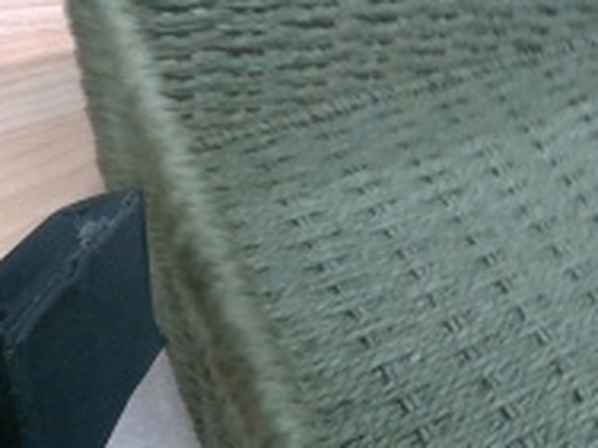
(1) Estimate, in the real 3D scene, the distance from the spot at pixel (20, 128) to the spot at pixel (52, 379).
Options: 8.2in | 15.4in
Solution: 8.2in
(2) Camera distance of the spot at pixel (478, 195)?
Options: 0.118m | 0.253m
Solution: 0.253m
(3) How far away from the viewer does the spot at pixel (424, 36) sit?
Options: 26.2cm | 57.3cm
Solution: 26.2cm
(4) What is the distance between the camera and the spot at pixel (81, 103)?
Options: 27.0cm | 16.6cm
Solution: 27.0cm
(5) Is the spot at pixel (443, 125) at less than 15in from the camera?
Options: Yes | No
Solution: Yes
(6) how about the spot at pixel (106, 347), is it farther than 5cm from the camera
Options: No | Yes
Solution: Yes
